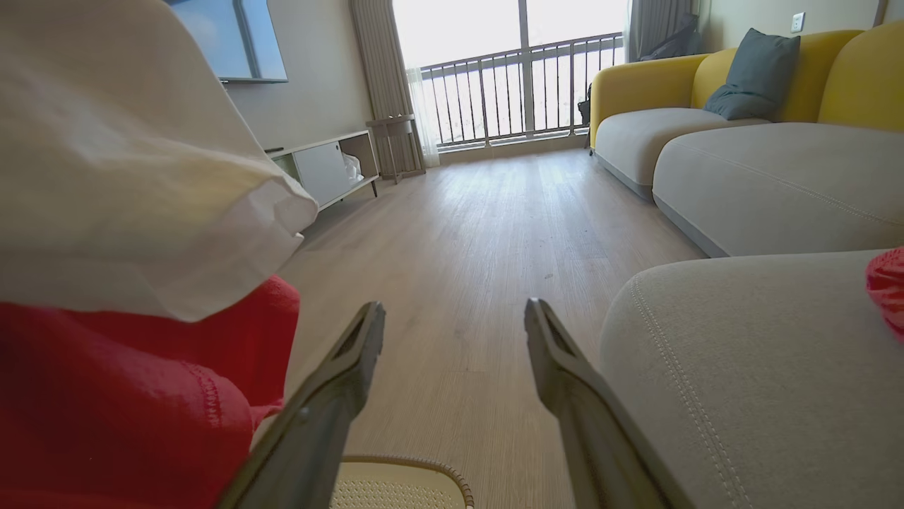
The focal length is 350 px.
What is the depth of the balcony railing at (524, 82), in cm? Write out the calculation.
Actual size ≈ 78.2 cm
Edge pixels: (520, 49), (533, 136)
Apparent size = √((533 - 520)² + (136 - 49)²) = 88 px
Depth = focal length · actual size / apparent size = 350 · 78.2 / 88 = 311.0 cm
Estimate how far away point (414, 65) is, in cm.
320.1
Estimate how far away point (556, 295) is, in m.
1.07
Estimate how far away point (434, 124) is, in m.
3.48
